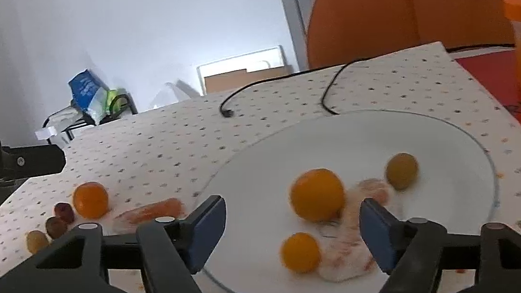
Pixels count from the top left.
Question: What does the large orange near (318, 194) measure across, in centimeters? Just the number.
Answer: 3.9

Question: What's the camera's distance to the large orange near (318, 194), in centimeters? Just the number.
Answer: 23.5

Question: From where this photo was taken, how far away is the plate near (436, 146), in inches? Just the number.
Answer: 10.1

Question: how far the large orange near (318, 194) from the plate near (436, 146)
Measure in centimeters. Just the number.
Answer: 10.0

